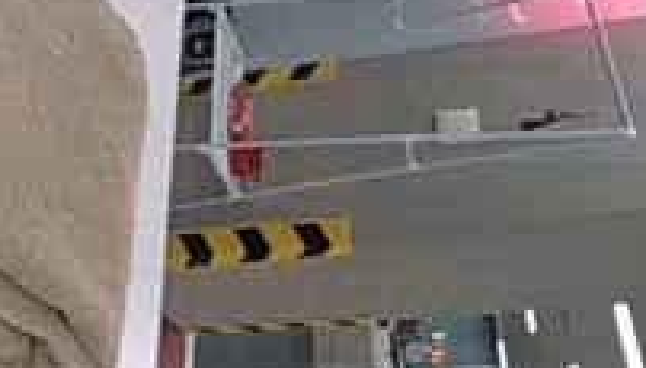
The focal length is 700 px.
Operator: Estimate how far the spot at [644, 267] lies from the spot at [506, 292] in the physical scene.
Options: 0.44 m | 0.75 m
Robot: 0.44 m
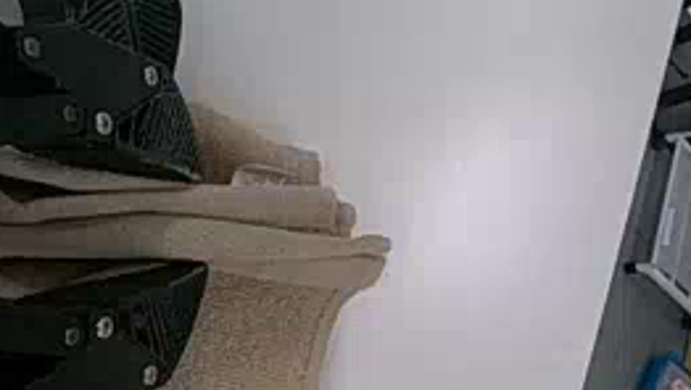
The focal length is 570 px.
Operator: Estimate how far the spot at [560, 249] lies from the spot at [301, 220] in the physical scene.
Options: 0.88 m | 0.22 m | 0.44 m
Robot: 0.22 m
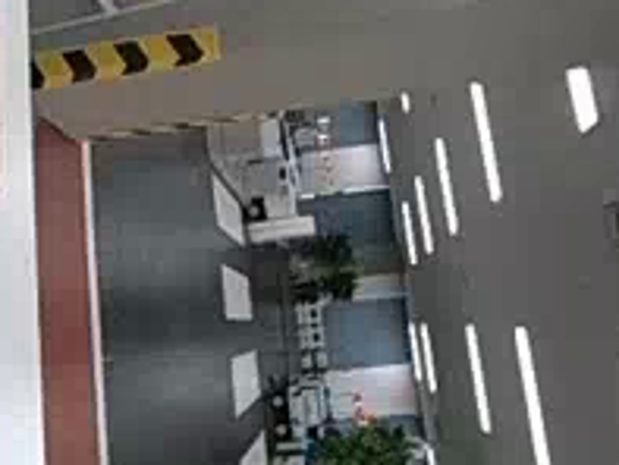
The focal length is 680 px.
Operator: Estimate how far the spot at [592, 230] lies from the spot at [215, 240] in the physical scene.
Options: 1.16 m | 2.03 m | 6.22 m | 3.56 m
Robot: 3.56 m
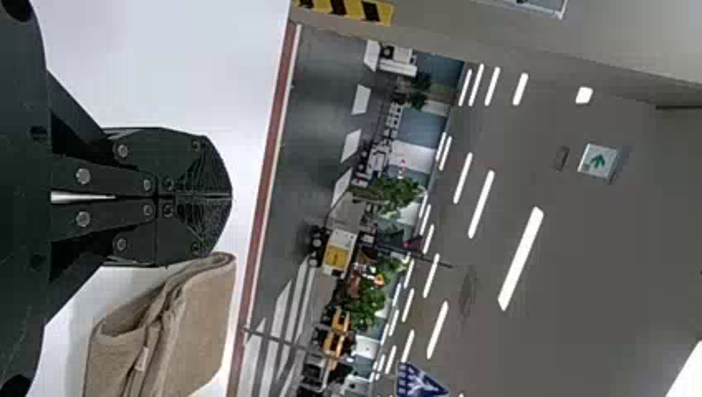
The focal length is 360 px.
Operator: Estimate how far the spot at [336, 149] lies from the spot at [656, 262] in the physical scene.
Options: 4.70 m | 9.31 m
Robot: 4.70 m
